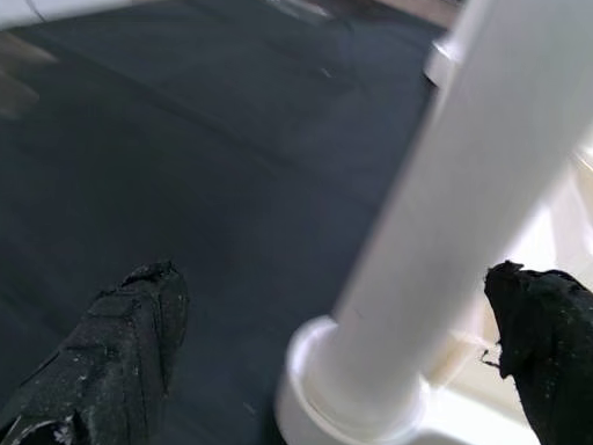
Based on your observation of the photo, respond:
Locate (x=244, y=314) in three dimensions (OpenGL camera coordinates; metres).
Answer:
(-0.023, -0.041, -0.206)

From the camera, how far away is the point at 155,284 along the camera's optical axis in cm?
8.9

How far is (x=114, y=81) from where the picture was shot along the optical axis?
34.2 centimetres

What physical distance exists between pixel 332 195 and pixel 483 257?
0.172m

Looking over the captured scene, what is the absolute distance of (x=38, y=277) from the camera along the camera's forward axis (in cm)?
19.7

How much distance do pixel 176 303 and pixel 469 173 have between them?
0.075 meters

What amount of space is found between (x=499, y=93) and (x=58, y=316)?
0.174 meters

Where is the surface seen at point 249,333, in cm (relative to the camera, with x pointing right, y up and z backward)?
(-2.0, -4.7, -19.8)

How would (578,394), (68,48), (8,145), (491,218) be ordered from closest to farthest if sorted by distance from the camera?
(578,394), (491,218), (8,145), (68,48)

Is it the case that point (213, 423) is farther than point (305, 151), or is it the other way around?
point (305, 151)

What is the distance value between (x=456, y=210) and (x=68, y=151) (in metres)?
0.230

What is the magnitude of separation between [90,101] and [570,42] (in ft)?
0.971

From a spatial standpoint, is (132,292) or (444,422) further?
(444,422)

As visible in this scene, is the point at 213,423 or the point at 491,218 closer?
the point at 491,218

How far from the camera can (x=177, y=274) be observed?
9.7 cm

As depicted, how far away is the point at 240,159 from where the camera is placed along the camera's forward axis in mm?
302

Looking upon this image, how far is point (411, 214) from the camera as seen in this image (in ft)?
0.412

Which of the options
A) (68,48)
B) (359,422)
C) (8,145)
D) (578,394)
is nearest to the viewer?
(578,394)

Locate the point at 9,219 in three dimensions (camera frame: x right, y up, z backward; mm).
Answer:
(-133, 1, -217)

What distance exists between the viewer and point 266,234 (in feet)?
0.828

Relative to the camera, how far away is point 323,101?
0.398 meters

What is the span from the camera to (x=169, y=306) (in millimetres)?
92

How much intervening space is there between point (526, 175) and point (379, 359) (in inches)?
2.98
